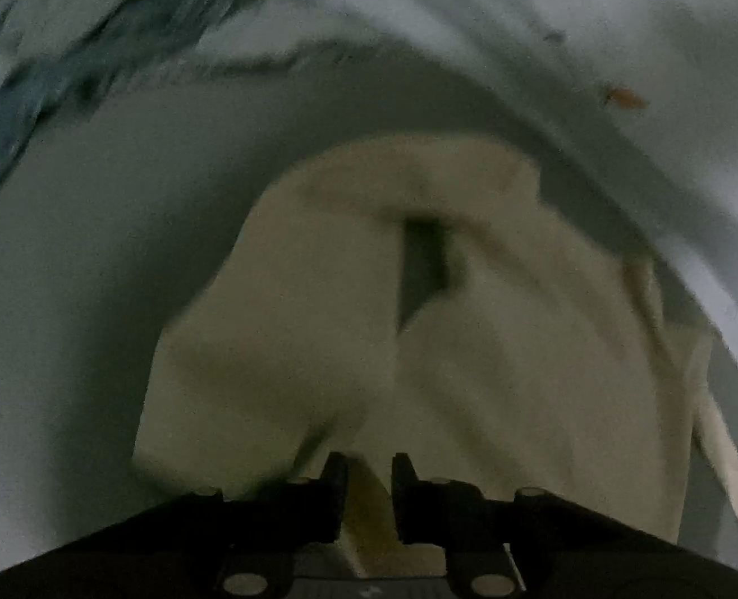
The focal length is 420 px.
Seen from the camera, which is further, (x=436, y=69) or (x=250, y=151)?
(x=436, y=69)

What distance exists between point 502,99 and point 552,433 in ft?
1.524

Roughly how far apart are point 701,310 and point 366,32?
2.132ft

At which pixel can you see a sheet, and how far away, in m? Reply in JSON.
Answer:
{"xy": [566, 41], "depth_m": 0.445}

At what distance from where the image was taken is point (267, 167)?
293mm

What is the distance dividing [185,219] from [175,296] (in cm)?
5.6

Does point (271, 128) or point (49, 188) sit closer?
point (49, 188)

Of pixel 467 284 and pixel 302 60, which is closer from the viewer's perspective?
pixel 467 284

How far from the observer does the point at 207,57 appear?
1.044 ft

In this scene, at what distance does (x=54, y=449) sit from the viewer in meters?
0.156

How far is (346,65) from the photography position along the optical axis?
410mm

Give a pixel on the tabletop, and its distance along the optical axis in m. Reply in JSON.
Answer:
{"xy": [61, 321], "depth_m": 0.186}

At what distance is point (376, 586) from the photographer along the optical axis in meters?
0.054

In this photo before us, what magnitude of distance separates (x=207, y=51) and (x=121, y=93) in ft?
0.291

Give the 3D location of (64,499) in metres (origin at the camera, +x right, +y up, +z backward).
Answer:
(-0.149, -0.092, -0.147)

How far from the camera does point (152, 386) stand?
0.620 ft

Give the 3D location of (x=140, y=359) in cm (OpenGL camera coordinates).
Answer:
(-12.1, -2.9, -19.7)

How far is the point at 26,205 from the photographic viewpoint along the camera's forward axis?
0.665 ft

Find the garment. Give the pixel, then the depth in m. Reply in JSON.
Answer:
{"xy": [426, 321], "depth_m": 0.271}

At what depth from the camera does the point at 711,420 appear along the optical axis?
15.47 inches
